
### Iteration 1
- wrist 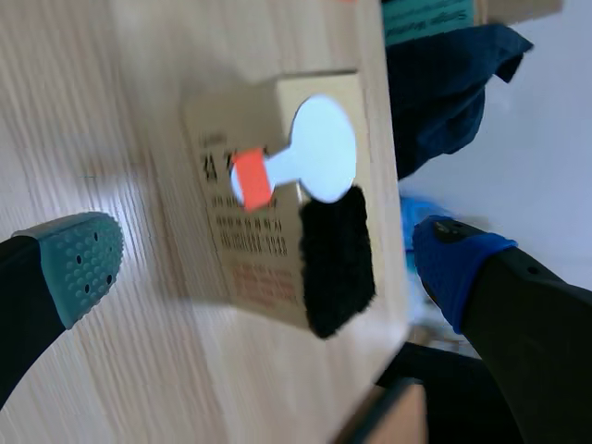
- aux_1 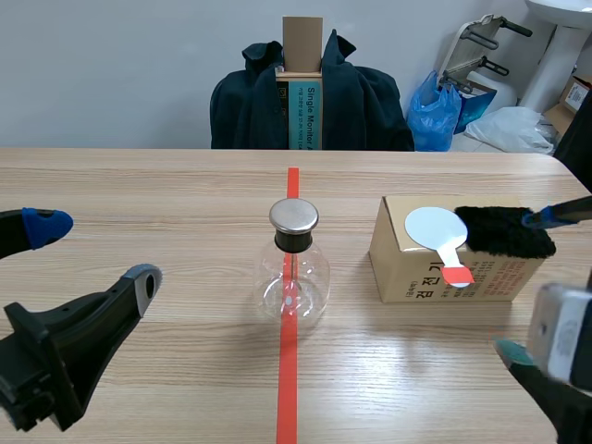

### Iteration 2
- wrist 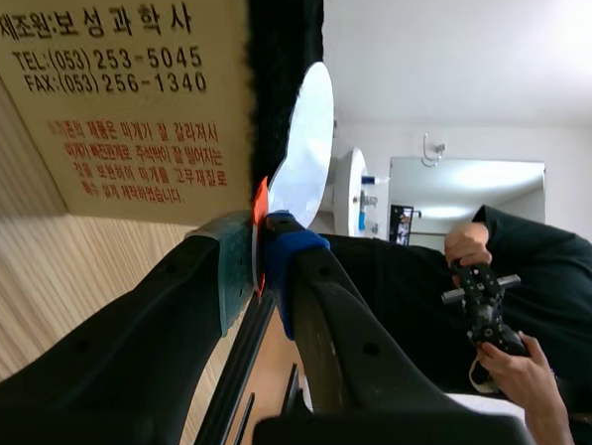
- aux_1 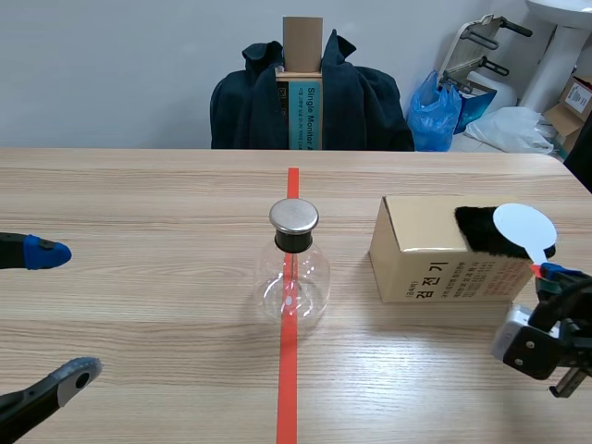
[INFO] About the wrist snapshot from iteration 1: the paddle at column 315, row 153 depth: 239 mm
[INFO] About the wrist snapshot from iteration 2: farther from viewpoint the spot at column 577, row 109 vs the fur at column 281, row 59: the spot at column 577, row 109
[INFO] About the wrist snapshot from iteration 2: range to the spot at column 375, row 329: 73 mm
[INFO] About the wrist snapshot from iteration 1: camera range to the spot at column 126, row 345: 260 mm
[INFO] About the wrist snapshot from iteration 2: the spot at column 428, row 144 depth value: 2392 mm
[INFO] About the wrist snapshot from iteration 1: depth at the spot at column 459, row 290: 92 mm
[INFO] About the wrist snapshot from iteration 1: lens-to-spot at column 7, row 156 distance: 201 mm
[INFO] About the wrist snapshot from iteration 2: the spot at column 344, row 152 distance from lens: 2544 mm
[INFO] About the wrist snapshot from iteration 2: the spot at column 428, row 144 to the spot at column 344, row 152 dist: 529 mm
